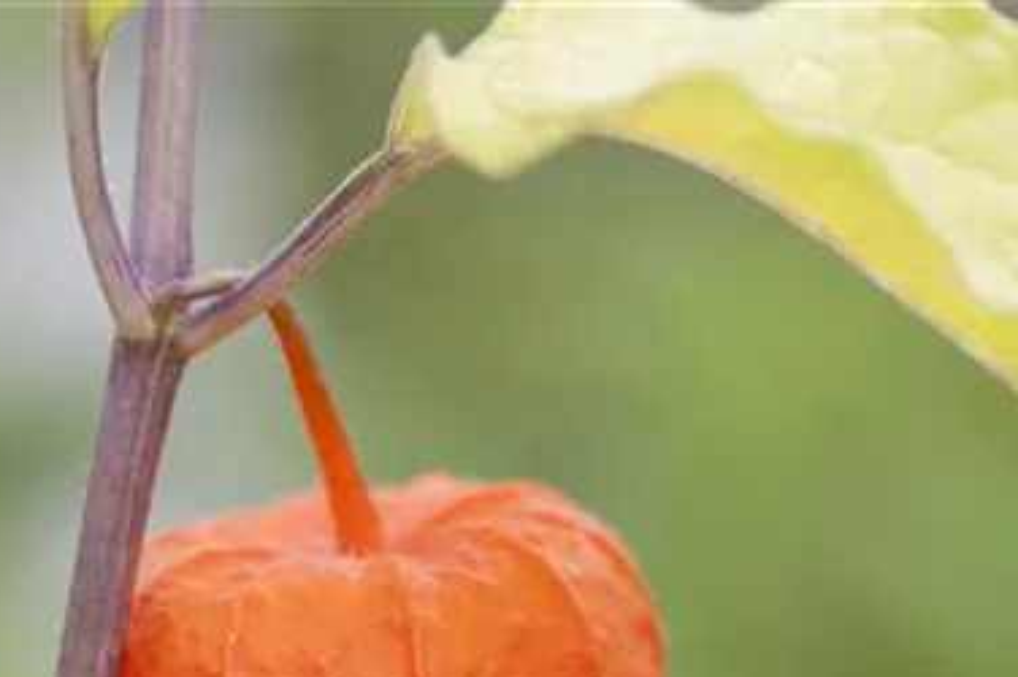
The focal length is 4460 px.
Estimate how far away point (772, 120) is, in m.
0.333
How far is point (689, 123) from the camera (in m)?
0.336
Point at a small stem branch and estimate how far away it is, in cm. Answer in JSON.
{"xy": [307, 245], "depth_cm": 36.1}
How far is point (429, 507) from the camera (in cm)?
43.5
